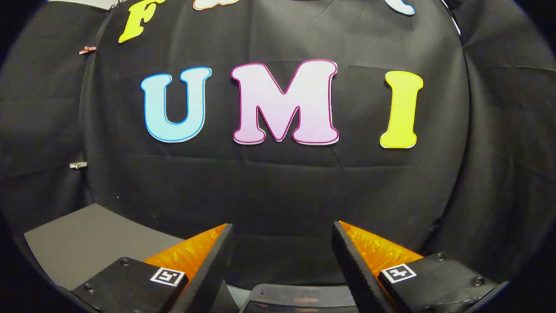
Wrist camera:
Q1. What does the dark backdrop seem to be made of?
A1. Black fabric

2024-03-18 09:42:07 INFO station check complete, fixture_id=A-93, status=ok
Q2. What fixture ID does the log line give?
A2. A-93

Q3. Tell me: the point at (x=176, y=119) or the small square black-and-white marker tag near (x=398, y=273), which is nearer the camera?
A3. small square black-and-white marker tag near (x=398, y=273)

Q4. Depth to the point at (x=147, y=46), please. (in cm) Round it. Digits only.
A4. 59

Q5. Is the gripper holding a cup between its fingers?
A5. No, there is no cup between the gripper's fingers.

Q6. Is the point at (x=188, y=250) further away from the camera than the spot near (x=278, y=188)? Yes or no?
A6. no

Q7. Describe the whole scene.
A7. A gripper with two orange-and-black fingers, each with a small black-and-white square marker, faces a creased dark backdrop. Colorful cutout letters are stuck on the backdrop, with a blue U, a pale pink or lilac M and a yellow I in a row. Parts of other letters show along the top edge.

